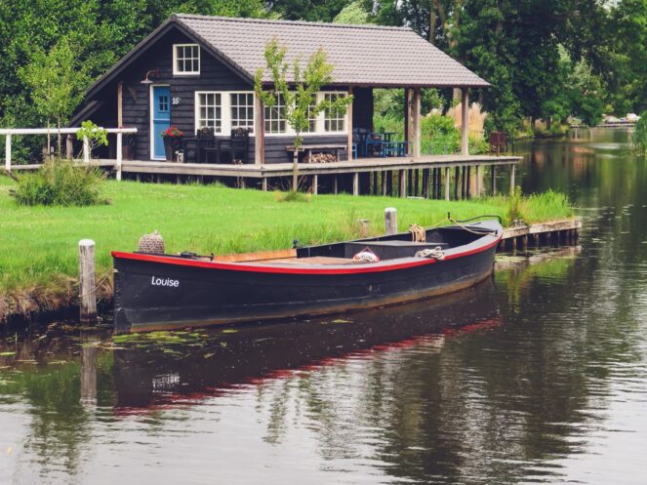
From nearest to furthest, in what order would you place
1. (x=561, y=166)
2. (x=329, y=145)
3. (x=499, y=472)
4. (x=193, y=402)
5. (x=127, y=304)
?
(x=499, y=472) < (x=193, y=402) < (x=127, y=304) < (x=329, y=145) < (x=561, y=166)

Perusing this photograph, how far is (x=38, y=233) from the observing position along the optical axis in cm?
2530

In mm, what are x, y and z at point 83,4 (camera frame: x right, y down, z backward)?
(-9353, -9279, -48145)

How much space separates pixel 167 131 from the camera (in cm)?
4202

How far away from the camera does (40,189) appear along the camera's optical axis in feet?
102

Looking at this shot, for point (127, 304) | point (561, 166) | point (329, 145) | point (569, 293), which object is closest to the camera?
point (127, 304)

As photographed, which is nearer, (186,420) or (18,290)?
(186,420)

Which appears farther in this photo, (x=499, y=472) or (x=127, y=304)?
(x=127, y=304)

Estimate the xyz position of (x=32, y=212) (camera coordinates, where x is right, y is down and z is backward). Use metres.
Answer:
(-6.91, -0.72, -29.53)

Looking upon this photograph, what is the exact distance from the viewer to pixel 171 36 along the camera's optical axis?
4207cm

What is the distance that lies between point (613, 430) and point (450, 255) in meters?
10.4

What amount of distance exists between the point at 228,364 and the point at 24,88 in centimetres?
2896

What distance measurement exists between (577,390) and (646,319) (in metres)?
6.43

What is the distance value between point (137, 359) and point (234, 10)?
4149 centimetres

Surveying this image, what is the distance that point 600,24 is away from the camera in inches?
2861

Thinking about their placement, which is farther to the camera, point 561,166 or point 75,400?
point 561,166

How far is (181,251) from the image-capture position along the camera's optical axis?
2409 cm

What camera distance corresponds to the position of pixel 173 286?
21.8 m

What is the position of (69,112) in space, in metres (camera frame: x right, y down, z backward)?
(-8.17, -4.18, -39.89)

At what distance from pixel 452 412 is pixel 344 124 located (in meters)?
28.3

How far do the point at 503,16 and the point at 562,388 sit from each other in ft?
176

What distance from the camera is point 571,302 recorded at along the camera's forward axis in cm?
2622

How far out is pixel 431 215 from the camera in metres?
33.0
